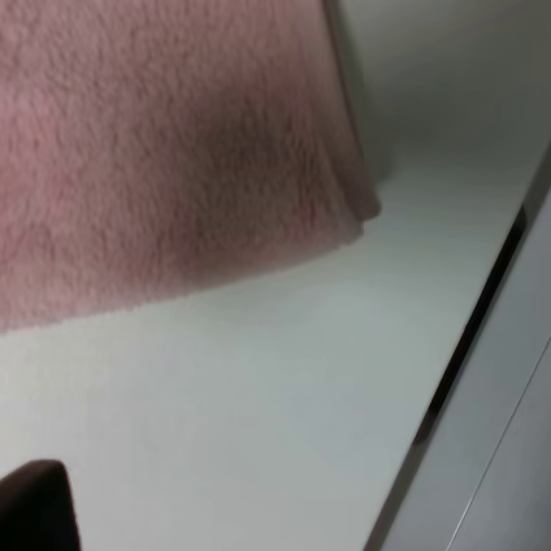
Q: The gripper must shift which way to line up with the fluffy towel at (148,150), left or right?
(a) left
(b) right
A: a
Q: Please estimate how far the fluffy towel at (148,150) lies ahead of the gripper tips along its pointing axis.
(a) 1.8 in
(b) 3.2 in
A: b
